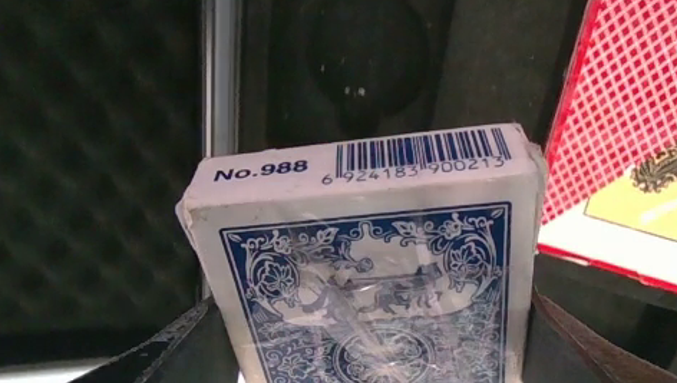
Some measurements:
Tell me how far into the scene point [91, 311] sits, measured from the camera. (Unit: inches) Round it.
12 inches

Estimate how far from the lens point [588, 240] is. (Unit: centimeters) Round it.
20 centimeters

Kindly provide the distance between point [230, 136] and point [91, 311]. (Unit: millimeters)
121 millimeters

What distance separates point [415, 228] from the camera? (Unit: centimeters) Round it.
12 centimeters

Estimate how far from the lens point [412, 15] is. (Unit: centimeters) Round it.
21 centimeters

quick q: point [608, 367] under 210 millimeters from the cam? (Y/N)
Y

